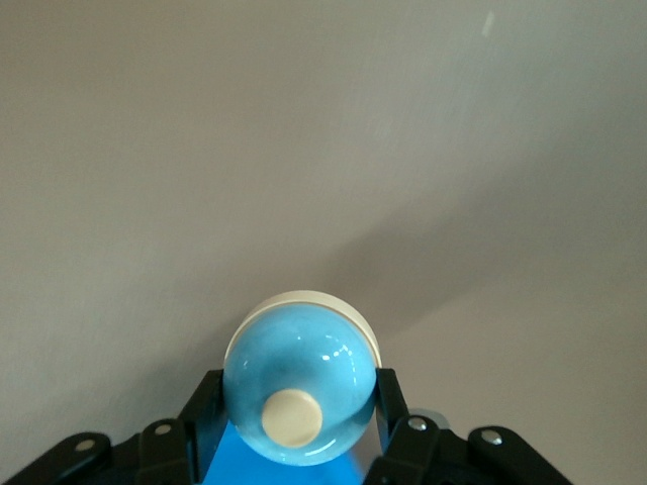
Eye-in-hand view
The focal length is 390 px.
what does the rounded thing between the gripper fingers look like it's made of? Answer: glazed ceramic or shiny plastic
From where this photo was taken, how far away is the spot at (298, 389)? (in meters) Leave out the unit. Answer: 0.127
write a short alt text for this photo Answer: a shiny blue and cream rounded object between black gripper fingers, against a plain beige surface.
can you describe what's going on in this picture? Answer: a black two-fingered gripper reaches in from the bottom, with a glossy light blue rounded object between its fingers. the object has a cream rim and a cream circle on it, and there's a patch of brighter blue just below. the rest of the view is a plain greyish-beige surface with soft shadows across it.
